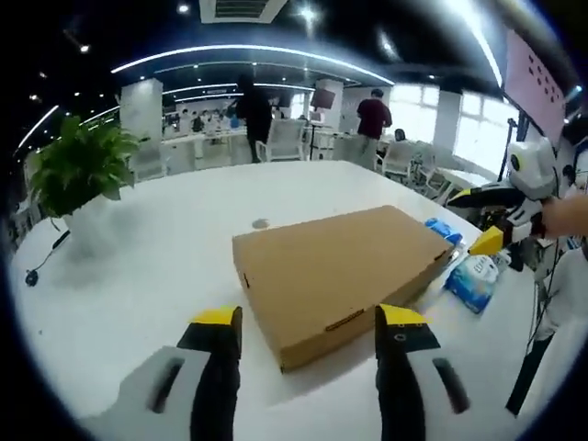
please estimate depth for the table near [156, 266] Approx. 279 millimeters
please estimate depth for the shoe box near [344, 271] Approx. 196 millimeters
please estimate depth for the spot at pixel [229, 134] Approx. 2696 millimeters
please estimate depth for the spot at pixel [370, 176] Approx. 897 millimeters
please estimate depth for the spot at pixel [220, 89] Approx. 4372 millimeters
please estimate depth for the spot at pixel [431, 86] Approx. 3069 millimeters
